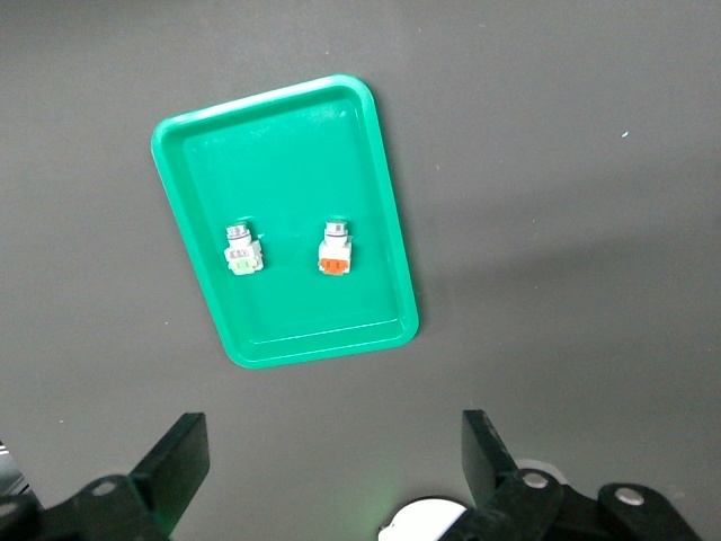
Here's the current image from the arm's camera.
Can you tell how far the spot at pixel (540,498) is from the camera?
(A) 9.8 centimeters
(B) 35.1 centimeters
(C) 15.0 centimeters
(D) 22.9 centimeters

A

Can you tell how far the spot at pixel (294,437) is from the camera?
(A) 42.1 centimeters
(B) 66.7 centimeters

B

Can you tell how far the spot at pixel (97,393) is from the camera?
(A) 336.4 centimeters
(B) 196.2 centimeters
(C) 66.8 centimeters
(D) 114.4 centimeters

C

